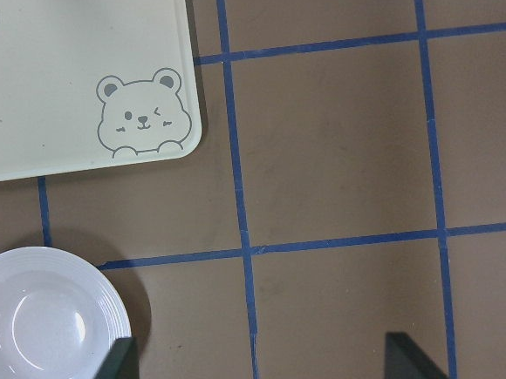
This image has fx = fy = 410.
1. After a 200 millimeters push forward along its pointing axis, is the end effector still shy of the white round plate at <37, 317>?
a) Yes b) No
a
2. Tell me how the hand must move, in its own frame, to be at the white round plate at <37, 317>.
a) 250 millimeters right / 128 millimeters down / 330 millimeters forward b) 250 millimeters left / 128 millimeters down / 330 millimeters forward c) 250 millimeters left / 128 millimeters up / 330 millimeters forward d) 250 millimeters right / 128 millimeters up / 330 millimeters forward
b
